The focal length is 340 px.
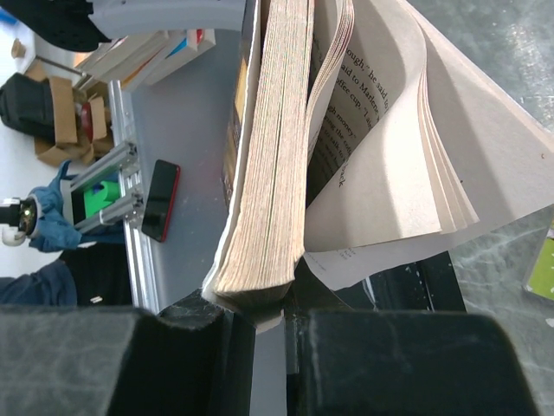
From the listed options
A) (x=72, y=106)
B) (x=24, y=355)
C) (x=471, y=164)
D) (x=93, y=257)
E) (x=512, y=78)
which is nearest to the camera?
(x=24, y=355)

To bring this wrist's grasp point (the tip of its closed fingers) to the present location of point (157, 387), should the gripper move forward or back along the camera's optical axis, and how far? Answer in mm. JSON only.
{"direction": "back", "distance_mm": 116}

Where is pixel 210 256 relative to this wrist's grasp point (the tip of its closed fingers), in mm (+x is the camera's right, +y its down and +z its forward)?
(-124, 71, 454)

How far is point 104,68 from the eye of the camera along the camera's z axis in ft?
2.084

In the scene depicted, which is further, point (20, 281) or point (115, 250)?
point (115, 250)

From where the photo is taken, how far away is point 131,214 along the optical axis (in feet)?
2.393

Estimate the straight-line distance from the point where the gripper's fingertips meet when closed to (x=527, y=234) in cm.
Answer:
32.9

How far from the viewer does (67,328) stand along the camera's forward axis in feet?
0.107

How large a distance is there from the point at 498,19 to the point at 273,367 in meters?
0.469

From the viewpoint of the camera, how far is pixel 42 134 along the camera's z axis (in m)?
2.004

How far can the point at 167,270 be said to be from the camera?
66.9cm

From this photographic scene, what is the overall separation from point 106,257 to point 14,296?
238 mm

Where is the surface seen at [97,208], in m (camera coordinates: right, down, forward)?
(-0.450, 0.005, 0.816)

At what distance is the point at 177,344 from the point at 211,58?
676 mm

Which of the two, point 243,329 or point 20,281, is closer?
point 243,329

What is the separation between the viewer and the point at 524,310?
1.142ft

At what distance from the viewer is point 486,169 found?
12.0 cm

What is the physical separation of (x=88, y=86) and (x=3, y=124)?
52.3 centimetres

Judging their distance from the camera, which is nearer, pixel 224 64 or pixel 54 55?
pixel 224 64

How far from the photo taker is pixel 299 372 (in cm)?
3.0

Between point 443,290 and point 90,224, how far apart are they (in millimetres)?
764

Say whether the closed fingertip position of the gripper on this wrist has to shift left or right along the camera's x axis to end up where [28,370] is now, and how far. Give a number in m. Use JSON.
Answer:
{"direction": "left", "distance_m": 0.018}

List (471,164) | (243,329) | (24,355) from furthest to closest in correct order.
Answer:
(471,164) → (243,329) → (24,355)

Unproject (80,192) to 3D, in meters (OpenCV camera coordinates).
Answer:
(-0.520, -0.034, 0.861)

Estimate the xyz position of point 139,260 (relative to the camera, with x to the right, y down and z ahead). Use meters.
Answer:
(-0.308, 0.115, 0.724)

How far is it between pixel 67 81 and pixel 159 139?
188.4 cm

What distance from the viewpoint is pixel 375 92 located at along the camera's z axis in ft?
0.443
